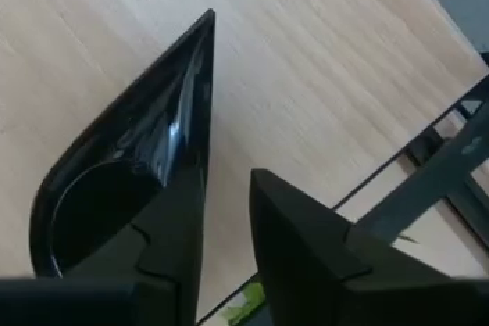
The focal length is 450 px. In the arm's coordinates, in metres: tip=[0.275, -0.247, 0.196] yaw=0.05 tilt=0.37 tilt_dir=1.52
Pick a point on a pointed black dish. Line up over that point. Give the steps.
Pointed black dish: pixel (142, 146)
Spot straight below the gripper: (208, 161)
Error right in the picture: about -0.022 m
Error up in the picture: about 0.007 m
Picture right, in the arm's axes = (cos(yaw), sin(yaw)) = (cos(0.05), sin(0.05)) = (0.999, 0.050)
Picture up, in the arm's axes = (-sin(yaw), cos(yaw)) = (-0.050, 0.999)
Move = error right * picture right + error up * picture up = -0.022 * (0.999, 0.050) + 0.007 * (-0.050, 0.999) = (-0.022, 0.006) m
Target = tip + move = (0.275, -0.247) + (-0.022, 0.006) = (0.253, -0.241) m
Length of the move = sqrt((-0.022)^2 + 0.006^2) = 0.023 m
Lined up to begin with (within 0.02 m)? 0.023 >= 0.02, so no
